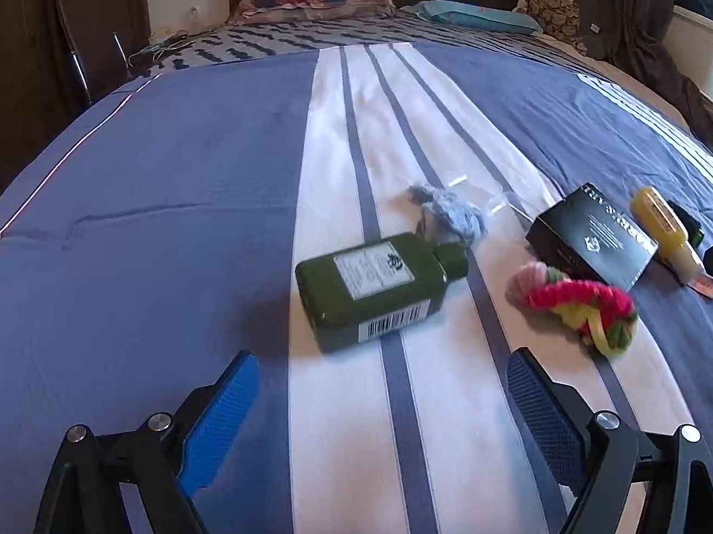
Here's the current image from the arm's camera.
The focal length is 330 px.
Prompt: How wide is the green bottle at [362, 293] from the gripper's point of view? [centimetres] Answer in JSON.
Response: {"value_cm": 4.1}

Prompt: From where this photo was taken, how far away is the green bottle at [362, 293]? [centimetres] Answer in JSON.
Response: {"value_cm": 13.6}

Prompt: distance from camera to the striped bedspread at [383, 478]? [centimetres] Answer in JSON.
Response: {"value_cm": 10.6}

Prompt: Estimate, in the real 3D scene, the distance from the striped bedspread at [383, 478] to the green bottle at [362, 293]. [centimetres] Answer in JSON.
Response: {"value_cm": 7.5}

